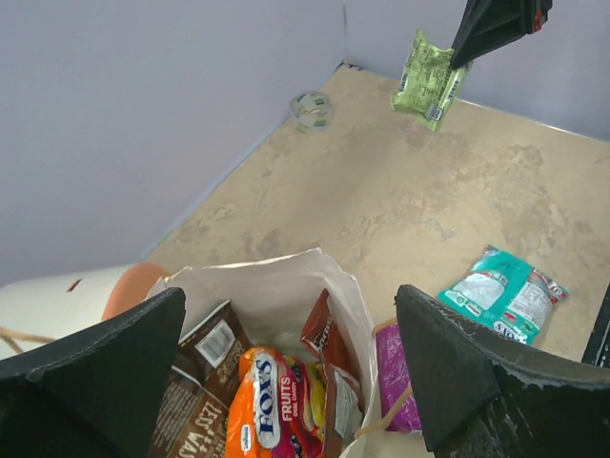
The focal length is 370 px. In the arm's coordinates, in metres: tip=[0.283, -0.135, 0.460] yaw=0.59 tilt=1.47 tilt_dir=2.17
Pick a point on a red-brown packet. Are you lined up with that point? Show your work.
Red-brown packet: pixel (323, 334)
Going straight down, the gripper lands at: (339, 414)
Offset right in the picture ≈ -0.013 m
Offset up in the picture ≈ 0.076 m
Picture right, in the arm's axes = (cos(yaw), sin(yaw)) = (cos(0.59), sin(0.59)) = (0.831, 0.556)
Picture up, in the arm's axes = (-sin(yaw), cos(yaw)) = (-0.556, 0.831)
Move = offset right × picture right + offset up × picture up = -0.013 × (0.831, 0.556) + 0.076 × (-0.556, 0.831) = (-0.053, 0.056) m
Goal = tip + move = (0.283, -0.135) + (-0.053, 0.056) = (0.230, -0.079) m
Distance to move = √((-0.053)² + 0.056²) = 0.077 m
Lined up (within 0.02 m)? 0.077 ≥ 0.02, so no
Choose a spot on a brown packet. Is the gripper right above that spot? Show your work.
Brown packet: pixel (205, 366)
Going straight down, the gripper lands at: (339, 414)
Offset right in the picture ≈ -0.141 m
Offset up in the picture ≈ 0.052 m
Picture right, in the arm's axes = (cos(yaw), sin(yaw)) = (cos(0.59), sin(0.59)) = (0.831, 0.556)
Picture up, in the arm's axes = (-sin(yaw), cos(yaw)) = (-0.556, 0.831)
Move = offset right × picture right + offset up × picture up = -0.141 × (0.831, 0.556) + 0.052 × (-0.556, 0.831) = (-0.146, -0.035) m
Goal = tip + move = (0.283, -0.135) + (-0.146, -0.035) = (0.137, -0.170) m
Distance to move = √((-0.146)² + (-0.035)²) = 0.150 m
Lined up (within 0.02 m)? 0.150 ≥ 0.02, so no
